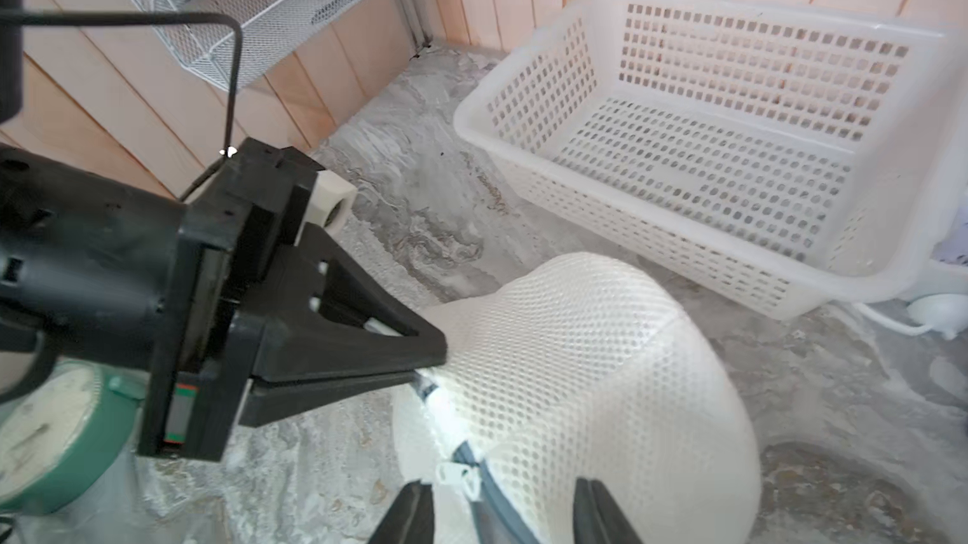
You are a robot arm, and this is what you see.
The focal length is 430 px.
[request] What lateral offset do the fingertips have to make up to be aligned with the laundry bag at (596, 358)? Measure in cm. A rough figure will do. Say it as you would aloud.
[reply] four centimetres to the right
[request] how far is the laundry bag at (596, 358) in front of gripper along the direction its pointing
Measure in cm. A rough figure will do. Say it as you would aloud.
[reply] nine centimetres
